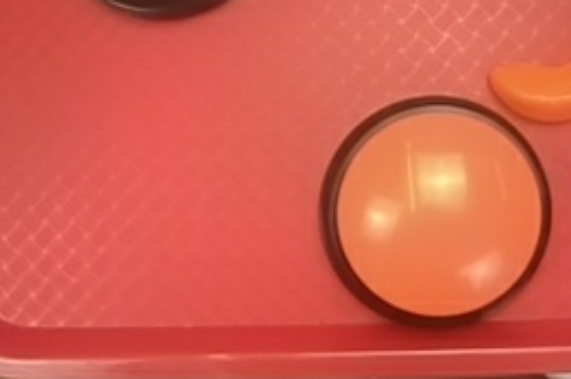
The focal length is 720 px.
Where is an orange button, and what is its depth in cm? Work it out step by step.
Location: (434, 208)
Edge pixels: (323, 212), (550, 212)
Span in the image = 550 - 323 = 227 px
True span ~ 7.9 cm
Depth = focal length * true span / span in the image = 720 * 7.9 / 227 = 25.1 cm
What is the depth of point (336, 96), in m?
0.282
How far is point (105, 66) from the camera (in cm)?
28.3
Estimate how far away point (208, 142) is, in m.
0.281
